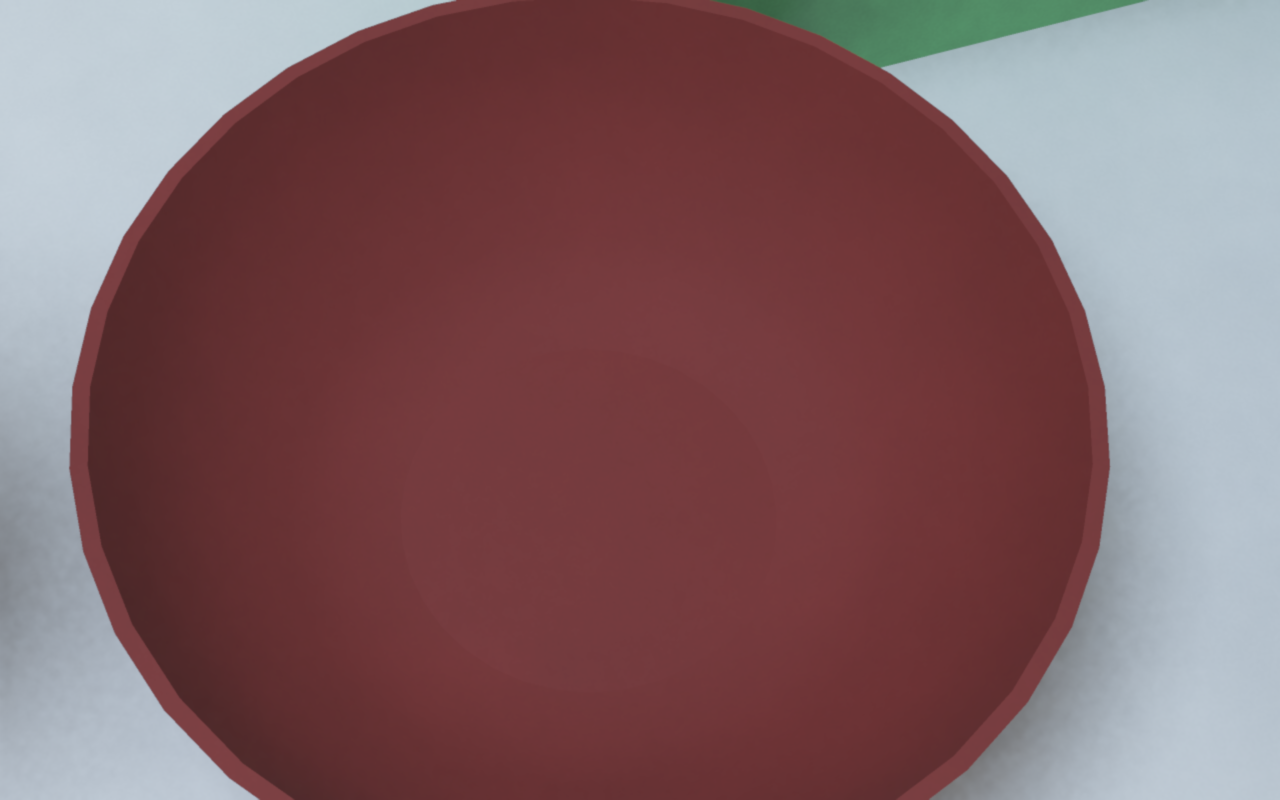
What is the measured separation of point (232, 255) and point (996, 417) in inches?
5.78

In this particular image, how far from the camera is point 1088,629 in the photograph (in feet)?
1.179

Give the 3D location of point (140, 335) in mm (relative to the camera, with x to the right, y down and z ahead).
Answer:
(-89, -12, 327)

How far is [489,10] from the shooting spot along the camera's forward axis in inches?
13.95

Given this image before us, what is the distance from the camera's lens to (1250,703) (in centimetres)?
35.4

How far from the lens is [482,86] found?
364 mm

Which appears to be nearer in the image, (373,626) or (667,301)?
(373,626)

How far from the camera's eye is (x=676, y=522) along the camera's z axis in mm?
362

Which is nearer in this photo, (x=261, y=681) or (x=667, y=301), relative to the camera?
(x=261, y=681)

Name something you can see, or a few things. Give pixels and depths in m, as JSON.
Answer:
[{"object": "bowl", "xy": [589, 420], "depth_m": 0.371}]

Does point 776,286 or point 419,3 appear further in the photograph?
point 419,3

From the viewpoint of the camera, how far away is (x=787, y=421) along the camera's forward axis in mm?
372

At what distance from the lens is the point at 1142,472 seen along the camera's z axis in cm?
37.6

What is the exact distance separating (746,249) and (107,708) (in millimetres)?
154

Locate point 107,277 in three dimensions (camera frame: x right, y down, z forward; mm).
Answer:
(-93, -21, 321)

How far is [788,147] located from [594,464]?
74mm

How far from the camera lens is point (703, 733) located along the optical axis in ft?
1.107

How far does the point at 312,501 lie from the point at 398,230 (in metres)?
0.058
